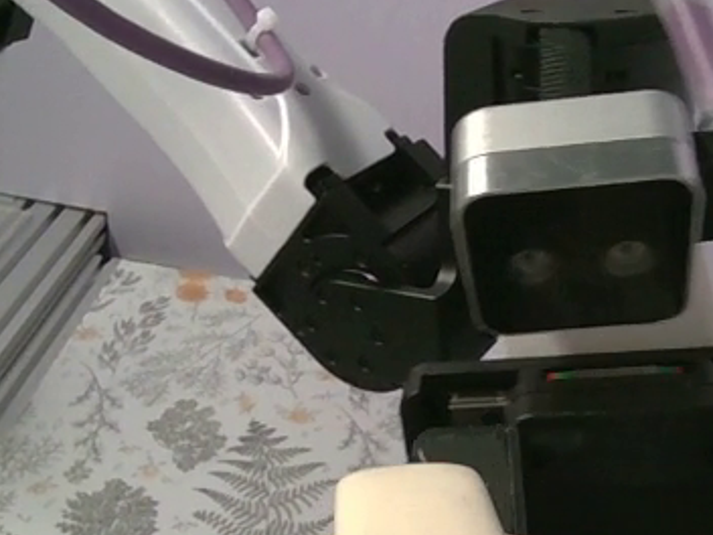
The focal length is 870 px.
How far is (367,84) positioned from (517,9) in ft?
1.802

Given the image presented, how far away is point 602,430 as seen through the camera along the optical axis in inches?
6.89

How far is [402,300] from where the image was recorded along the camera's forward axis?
0.908 ft

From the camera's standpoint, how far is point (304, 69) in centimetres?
31.7

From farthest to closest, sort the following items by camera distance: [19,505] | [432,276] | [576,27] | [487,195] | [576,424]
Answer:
[19,505], [432,276], [576,27], [576,424], [487,195]

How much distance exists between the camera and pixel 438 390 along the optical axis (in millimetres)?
199

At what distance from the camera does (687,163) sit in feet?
0.472

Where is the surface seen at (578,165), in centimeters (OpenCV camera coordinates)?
(3.8, -1.8, 14.7)

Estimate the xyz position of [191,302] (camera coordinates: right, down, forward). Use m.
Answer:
(-0.145, 0.032, 0.795)

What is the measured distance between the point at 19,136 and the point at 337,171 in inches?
26.04

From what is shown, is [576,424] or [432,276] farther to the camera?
[432,276]

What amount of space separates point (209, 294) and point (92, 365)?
136 mm

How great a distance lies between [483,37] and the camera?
0.803 ft

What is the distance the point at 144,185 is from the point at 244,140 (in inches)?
23.45

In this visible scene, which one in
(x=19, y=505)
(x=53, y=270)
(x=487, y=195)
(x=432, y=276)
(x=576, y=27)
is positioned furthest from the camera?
(x=53, y=270)

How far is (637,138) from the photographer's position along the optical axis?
147 mm

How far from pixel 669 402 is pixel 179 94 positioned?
0.206m

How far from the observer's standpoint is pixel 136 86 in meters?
0.321

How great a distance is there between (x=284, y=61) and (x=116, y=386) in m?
0.447

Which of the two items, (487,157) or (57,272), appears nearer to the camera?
(487,157)

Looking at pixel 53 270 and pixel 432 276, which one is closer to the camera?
pixel 432 276

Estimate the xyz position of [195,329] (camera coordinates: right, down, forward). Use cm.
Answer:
(-13.6, 5.4, 76.2)

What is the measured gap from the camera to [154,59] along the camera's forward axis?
0.300 meters
